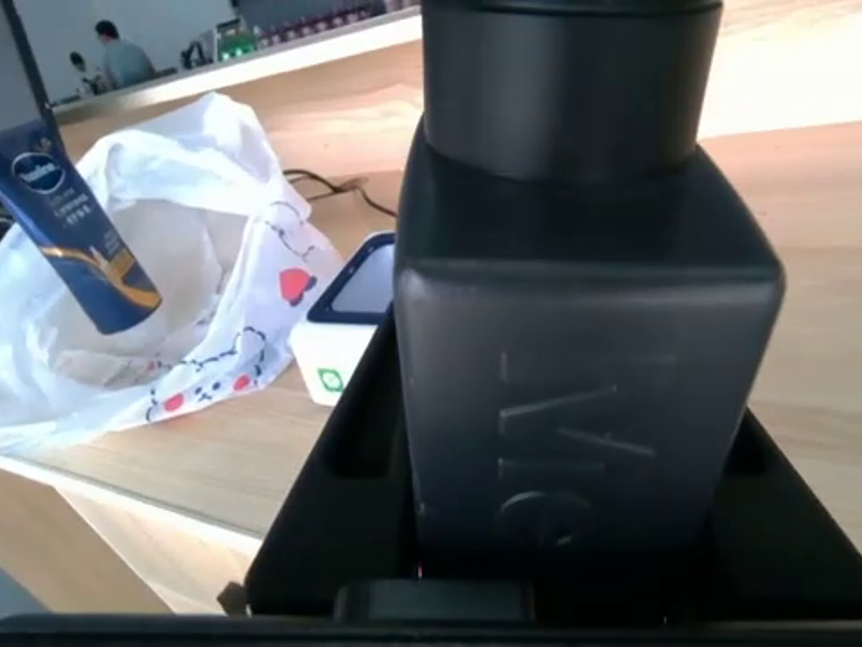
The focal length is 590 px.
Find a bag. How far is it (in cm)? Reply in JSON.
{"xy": [26, 383], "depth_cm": 41.0}
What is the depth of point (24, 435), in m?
0.338
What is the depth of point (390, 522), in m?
0.075
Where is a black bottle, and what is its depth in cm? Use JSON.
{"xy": [588, 268], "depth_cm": 5.4}
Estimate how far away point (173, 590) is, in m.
0.486
